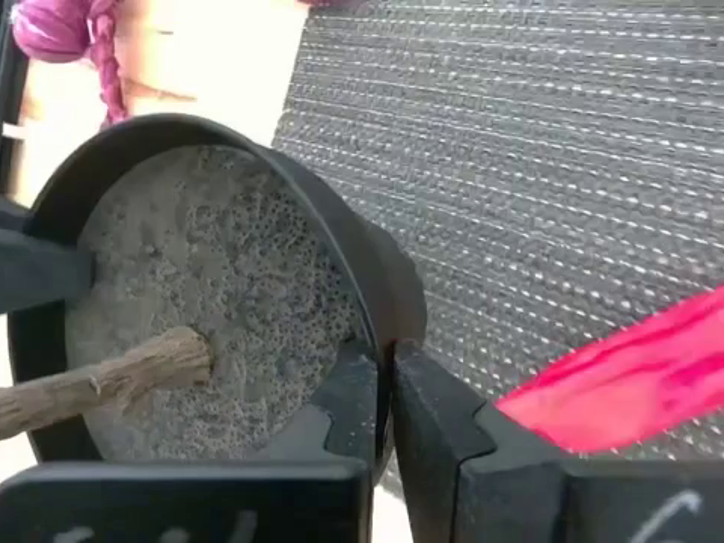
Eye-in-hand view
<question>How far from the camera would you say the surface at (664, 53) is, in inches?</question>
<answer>about 7.2 inches</answer>
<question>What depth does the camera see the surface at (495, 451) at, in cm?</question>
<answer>about 6.0 centimeters</answer>
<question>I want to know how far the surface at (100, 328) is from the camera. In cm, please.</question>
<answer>about 15.0 centimeters</answer>
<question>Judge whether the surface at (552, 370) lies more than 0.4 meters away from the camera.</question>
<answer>no</answer>
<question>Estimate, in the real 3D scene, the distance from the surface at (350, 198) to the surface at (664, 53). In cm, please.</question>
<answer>about 14.3 centimeters</answer>
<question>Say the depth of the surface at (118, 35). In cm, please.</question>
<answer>about 38.5 centimeters</answer>
